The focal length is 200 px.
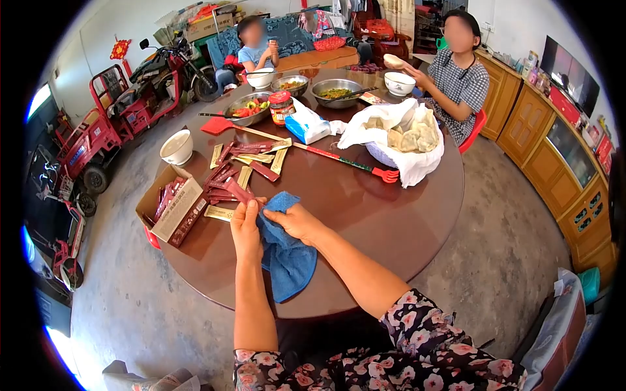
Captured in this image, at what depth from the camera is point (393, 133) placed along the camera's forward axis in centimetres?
49.8

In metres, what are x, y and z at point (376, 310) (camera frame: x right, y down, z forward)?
(0.096, 0.194, 0.293)

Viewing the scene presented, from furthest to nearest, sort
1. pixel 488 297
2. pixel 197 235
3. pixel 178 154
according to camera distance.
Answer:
pixel 488 297, pixel 178 154, pixel 197 235

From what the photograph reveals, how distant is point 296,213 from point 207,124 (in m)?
0.634

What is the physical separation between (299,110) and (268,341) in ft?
1.931

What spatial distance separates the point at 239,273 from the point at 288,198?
0.163 m

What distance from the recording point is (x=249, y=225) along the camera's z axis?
13.07 inches

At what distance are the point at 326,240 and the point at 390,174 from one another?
0.251m

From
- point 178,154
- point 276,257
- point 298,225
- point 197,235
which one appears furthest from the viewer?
point 178,154

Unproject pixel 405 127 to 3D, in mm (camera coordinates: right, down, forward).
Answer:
(257, -215, 540)

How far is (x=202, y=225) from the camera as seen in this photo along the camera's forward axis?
481 mm

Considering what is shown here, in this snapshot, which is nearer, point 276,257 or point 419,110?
point 276,257

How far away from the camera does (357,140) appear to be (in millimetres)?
432

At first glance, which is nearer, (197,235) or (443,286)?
(197,235)

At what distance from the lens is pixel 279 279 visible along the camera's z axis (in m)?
0.354

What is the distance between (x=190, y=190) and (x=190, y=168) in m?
0.274

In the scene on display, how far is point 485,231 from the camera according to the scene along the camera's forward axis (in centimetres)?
87.2

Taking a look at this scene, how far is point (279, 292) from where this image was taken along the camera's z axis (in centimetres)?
33.7

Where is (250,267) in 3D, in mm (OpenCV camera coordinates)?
(-125, 123, 322)

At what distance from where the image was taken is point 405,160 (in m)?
0.389

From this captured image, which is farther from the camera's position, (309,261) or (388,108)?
(388,108)

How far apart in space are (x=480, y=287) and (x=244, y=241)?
1.138 metres

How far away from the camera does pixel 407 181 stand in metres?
0.440
